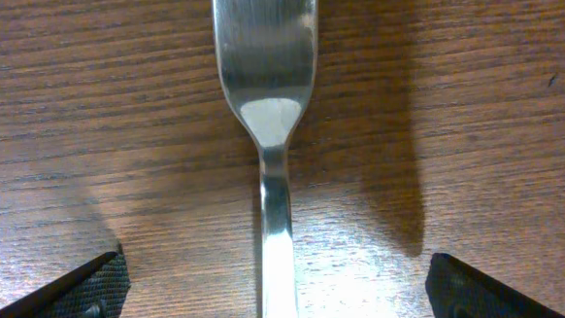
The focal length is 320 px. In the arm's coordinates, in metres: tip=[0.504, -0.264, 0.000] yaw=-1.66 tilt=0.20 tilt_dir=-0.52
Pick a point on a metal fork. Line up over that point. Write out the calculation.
Metal fork: pixel (264, 20)
Where the gripper would land: (272, 261)
Offset right in the image ≈ -0.002 m
Offset up in the image ≈ 0.069 m
Image right, in the arm's axes = (cos(yaw), sin(yaw)) = (cos(-1.66), sin(-1.66)) = (-0.089, -0.996)
Image up, in the arm's axes = (-sin(yaw), cos(yaw)) = (0.996, -0.089)
Move = offset right × image right + offset up × image up = -0.002 × (-0.089, -0.996) + 0.069 × (0.996, -0.089) = (0.069, -0.004) m
Target = tip + move = (0.504, -0.264) + (0.069, -0.004) = (0.573, -0.268) m
Length of the move = √(0.069² + (-0.004)²) = 0.069 m
Lined up to begin with (within 0.02 m)? 0.069 ≥ 0.02, so no
